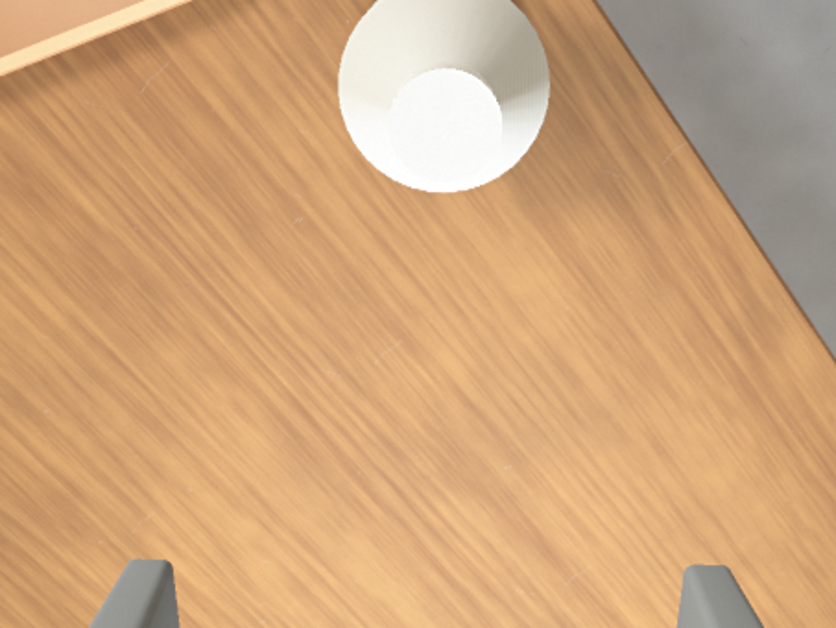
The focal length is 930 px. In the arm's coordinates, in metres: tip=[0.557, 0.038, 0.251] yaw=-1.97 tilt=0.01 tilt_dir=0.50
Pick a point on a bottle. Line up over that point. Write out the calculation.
Bottle: at (443, 98)
Where the gripper would land: (434, 119)
Offset right in the image ≈ 0.003 m
Offset up in the image ≈ 0.045 m
Image right, in the arm's axes = (cos(yaw), sin(yaw)) = (cos(-1.97), sin(-1.97)) = (-0.389, -0.921)
Image up, in the arm's axes = (-sin(yaw), cos(yaw)) = (0.921, -0.389)
Move = offset right × image right + offset up × image up = 0.003 × (-0.389, -0.921) + 0.045 × (0.921, -0.389) = (0.040, -0.020) m
New position = tip + move = (0.557, 0.038) + (0.040, -0.020) = (0.597, 0.018) m
Distance to move = √(0.040² + (-0.020)²) = 0.045 m
Lined up already (within 0.02 m)? 0.045 ≥ 0.02, so no
